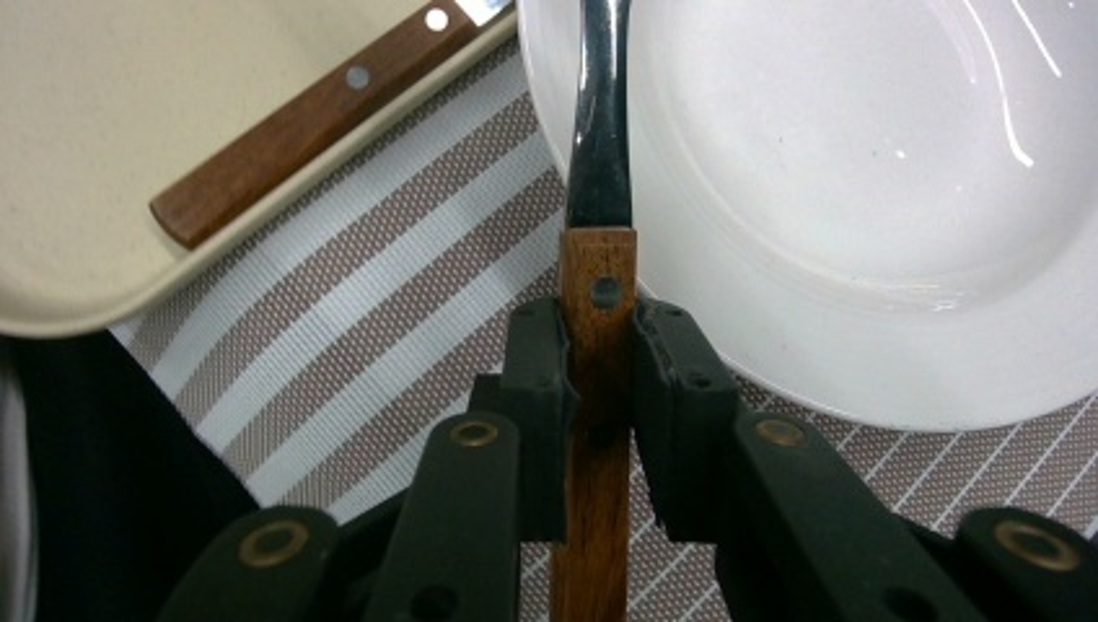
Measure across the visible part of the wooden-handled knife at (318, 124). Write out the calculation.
Physical size ≈ 1.5 cm
Edges: (297, 97), (333, 144)
Size in pixels = √((333 - 297)² + (144 - 97)²) = 59 px
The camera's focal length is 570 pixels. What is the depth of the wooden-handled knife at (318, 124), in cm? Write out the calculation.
Depth = focal length × physical size / size in pixels = 570 × 1.5 / 59 = 14.5 cm
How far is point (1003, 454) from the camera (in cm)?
17.7
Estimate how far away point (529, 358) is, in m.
0.081
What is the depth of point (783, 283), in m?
0.145
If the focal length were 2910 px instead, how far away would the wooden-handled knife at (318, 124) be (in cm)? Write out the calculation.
Depth = focal length × physical size / size in pixels = 2910 × 1.5 / 59 = 74.0 cm
